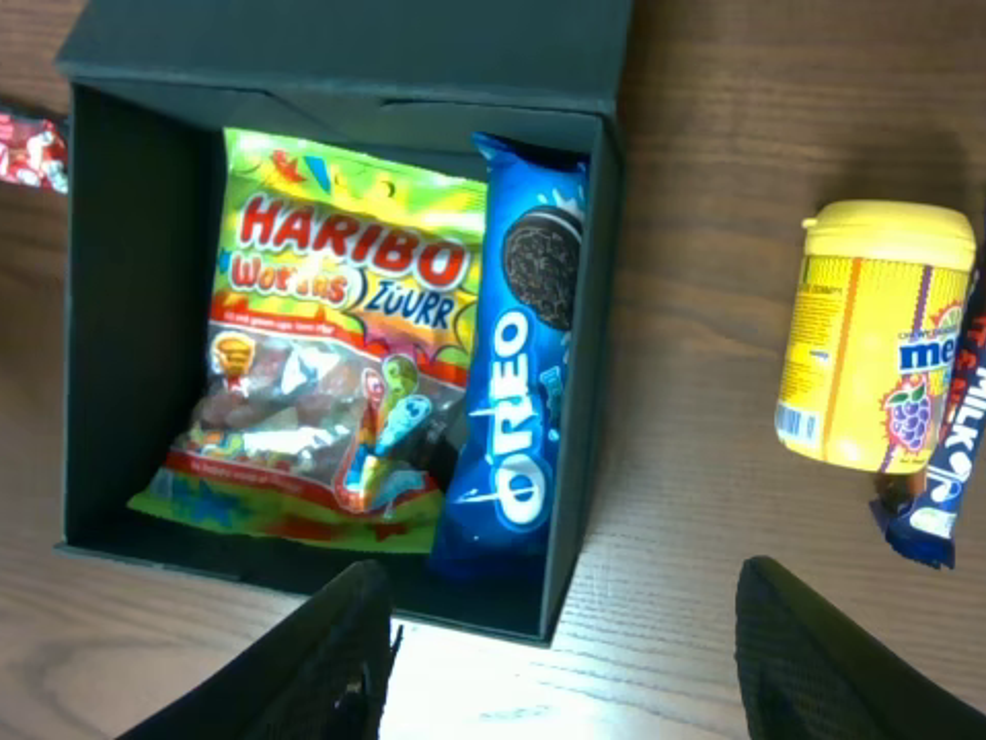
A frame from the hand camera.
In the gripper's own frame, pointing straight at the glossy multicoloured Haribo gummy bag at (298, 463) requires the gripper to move down.
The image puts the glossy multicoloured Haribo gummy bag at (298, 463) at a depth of 30cm.
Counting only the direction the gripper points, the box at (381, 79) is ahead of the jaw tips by 17cm.
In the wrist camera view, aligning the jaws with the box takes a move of 6cm to the left and 7cm up.
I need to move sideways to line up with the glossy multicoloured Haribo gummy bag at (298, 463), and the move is 12cm to the left.
